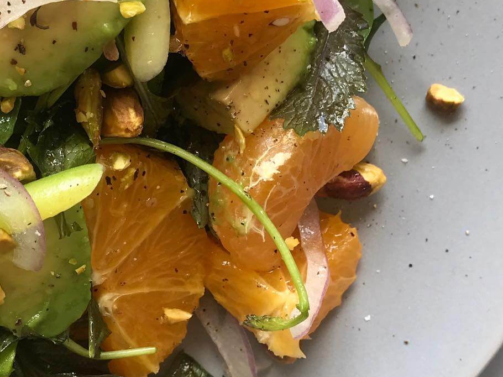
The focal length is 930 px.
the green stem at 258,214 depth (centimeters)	21.3
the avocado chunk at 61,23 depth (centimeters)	20.0
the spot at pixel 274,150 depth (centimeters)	22.4
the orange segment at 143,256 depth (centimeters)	22.6
